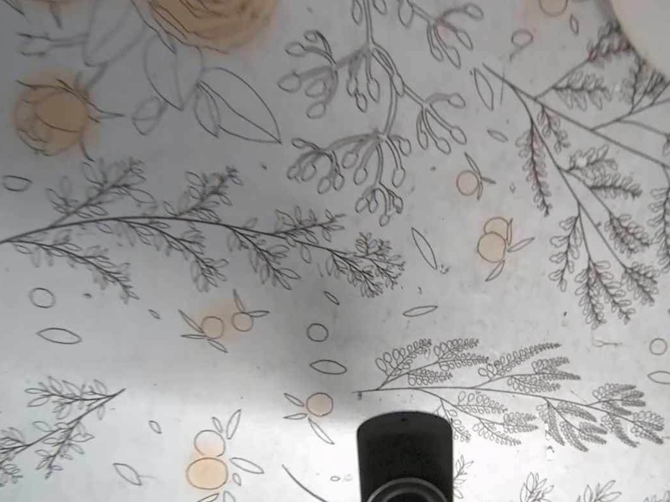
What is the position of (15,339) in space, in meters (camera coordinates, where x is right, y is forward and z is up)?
(-0.092, 0.140, -0.025)

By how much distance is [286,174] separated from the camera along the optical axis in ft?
0.43

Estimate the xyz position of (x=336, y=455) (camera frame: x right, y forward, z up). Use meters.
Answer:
(0.001, 0.141, -0.064)

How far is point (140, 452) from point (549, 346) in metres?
0.14

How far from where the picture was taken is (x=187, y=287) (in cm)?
13.6

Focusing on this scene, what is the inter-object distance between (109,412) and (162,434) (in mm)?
17

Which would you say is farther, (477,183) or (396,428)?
(477,183)

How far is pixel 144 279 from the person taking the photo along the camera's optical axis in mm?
136

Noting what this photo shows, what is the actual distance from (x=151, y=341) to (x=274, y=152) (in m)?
0.07

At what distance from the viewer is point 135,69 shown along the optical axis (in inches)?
5.12

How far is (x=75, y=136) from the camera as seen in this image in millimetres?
133

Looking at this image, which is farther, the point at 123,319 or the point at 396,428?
the point at 123,319

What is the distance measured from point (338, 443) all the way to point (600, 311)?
3.81 inches

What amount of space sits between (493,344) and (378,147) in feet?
0.23

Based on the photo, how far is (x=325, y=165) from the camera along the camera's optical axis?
0.429ft

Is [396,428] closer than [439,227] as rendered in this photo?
Yes

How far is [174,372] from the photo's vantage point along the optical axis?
0.14m

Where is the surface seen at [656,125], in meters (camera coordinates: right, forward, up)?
(0.100, 0.125, 0.037)

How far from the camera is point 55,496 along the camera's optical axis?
14.5 cm

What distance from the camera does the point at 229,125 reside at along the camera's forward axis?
0.428 feet
